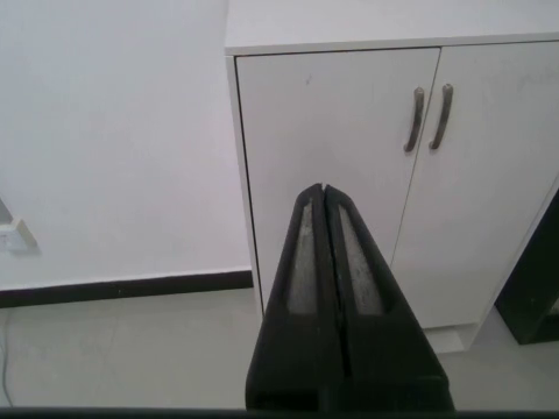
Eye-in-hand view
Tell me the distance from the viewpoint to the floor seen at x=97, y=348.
84.3 centimetres
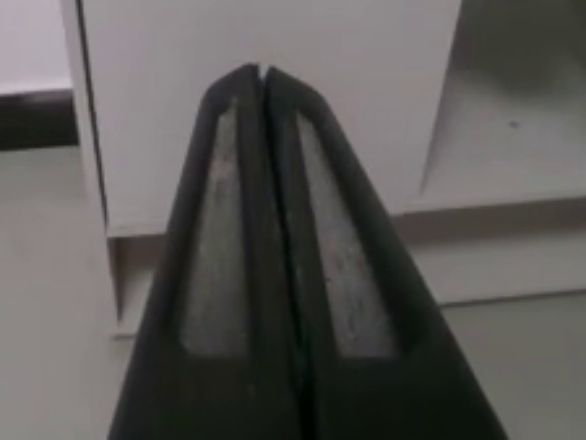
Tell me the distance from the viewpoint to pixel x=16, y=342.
63.3 centimetres
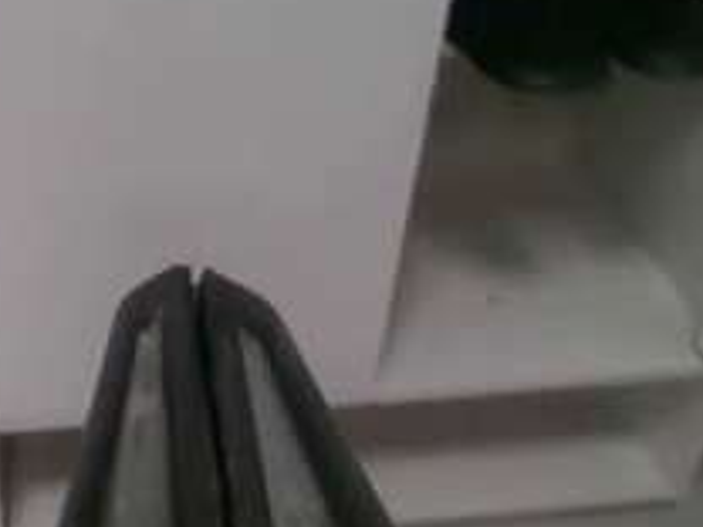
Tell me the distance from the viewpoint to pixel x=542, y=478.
73.3 centimetres
